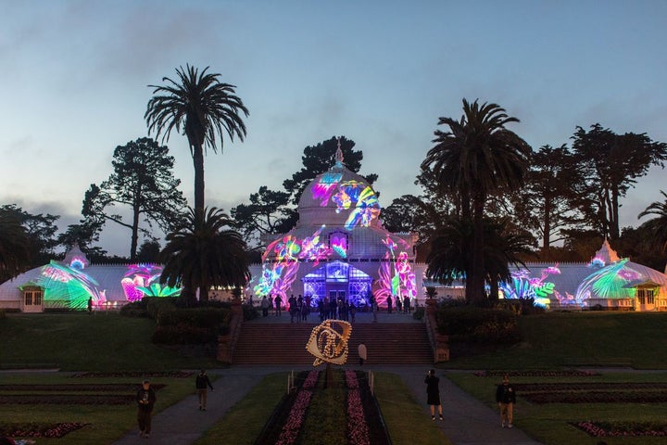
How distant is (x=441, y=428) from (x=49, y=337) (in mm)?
31073

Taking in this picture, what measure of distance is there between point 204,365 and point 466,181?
1913cm

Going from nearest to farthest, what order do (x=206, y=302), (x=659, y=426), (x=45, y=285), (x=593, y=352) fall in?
(x=659, y=426) → (x=593, y=352) → (x=206, y=302) → (x=45, y=285)

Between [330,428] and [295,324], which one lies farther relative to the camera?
[295,324]

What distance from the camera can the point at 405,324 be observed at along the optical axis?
159 ft

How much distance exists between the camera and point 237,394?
3064 centimetres

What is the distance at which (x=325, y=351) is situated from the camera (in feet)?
96.6

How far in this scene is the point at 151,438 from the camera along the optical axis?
2123cm

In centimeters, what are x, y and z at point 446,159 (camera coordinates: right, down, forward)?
(725, -399, 4794)

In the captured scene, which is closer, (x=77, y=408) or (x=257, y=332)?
(x=77, y=408)

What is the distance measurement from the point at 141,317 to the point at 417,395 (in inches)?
1146

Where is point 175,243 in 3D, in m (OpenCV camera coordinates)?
(-10.52, 1.39, 50.00)

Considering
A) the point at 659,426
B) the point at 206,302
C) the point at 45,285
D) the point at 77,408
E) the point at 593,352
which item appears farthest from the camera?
the point at 45,285

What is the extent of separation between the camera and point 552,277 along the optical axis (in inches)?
2719

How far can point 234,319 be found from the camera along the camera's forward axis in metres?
47.3

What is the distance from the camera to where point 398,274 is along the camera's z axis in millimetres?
66000

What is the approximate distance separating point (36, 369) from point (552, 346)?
2930cm

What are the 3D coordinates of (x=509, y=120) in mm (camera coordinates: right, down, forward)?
(11046, -6441, 47219)

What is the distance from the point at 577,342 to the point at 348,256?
1037 inches

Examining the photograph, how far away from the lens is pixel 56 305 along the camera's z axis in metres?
65.4

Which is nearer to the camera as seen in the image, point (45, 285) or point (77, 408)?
point (77, 408)

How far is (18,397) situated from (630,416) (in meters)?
21.4

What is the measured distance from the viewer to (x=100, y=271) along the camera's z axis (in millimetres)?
71875
